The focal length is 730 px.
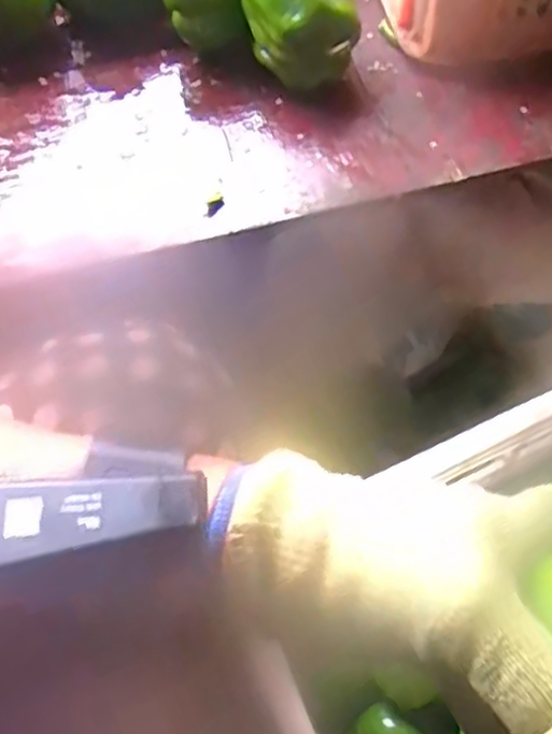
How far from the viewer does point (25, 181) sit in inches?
20.90

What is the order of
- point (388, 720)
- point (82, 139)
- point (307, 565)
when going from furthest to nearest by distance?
point (82, 139)
point (388, 720)
point (307, 565)

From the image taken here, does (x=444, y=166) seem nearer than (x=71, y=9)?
Yes

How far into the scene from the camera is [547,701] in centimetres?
22.2

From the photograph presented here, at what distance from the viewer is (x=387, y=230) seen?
611mm

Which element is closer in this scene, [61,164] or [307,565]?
[307,565]

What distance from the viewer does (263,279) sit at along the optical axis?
0.600 m

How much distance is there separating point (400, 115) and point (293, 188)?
108 millimetres

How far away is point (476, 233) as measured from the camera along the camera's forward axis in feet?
2.054

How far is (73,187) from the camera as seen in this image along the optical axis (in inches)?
20.64

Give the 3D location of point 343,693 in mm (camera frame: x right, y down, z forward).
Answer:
(45, 218, 487)

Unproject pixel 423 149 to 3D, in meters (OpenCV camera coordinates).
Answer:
(0.105, -0.154, 0.518)

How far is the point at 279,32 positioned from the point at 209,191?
0.405ft

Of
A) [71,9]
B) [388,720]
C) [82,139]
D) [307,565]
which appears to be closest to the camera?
[307,565]

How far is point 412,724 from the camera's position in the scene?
0.481m

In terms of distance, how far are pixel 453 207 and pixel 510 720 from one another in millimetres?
463

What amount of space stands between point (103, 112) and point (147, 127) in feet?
0.122

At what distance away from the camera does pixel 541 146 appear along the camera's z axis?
0.507 m

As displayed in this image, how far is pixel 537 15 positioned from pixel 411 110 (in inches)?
4.37

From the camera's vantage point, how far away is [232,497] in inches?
10.02

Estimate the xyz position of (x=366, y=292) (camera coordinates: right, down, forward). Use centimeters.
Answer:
(7.9, -6.4, 63.5)

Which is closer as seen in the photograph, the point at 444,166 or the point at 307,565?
the point at 307,565

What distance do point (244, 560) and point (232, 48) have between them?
43.8 centimetres
